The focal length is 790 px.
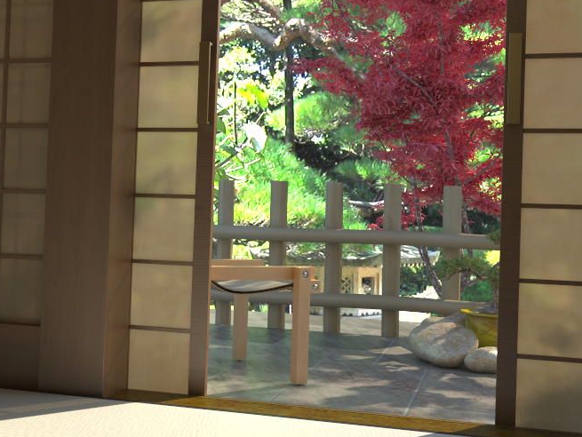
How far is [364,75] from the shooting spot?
889 cm

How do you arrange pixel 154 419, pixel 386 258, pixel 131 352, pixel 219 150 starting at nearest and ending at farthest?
pixel 154 419 < pixel 131 352 < pixel 386 258 < pixel 219 150

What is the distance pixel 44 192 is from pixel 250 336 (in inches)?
94.1

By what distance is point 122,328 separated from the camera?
2.92 metres

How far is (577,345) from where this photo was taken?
259cm

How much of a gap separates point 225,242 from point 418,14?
2252 millimetres

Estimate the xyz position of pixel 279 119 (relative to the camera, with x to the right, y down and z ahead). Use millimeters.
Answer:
(-132, -1124, 8912)

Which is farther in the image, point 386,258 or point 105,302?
point 386,258

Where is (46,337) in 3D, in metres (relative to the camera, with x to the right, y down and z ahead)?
(-0.89, 0.43, 2.85)

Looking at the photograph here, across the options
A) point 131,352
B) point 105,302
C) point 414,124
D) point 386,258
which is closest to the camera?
point 105,302

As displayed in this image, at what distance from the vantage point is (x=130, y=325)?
2.98 m

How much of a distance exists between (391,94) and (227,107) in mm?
3446

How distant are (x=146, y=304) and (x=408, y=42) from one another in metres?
4.00

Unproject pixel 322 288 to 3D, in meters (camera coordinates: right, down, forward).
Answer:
(0.35, 0.79, 8.91)

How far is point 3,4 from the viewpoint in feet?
9.90

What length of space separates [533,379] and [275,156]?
6477 mm

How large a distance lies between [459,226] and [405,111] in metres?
0.98

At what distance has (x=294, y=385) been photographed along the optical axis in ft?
11.8

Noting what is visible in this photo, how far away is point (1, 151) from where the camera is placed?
3.01 m

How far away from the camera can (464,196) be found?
19.2ft

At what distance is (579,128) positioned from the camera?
8.52ft

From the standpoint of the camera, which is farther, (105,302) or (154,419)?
(105,302)

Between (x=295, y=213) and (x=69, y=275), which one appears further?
(x=295, y=213)
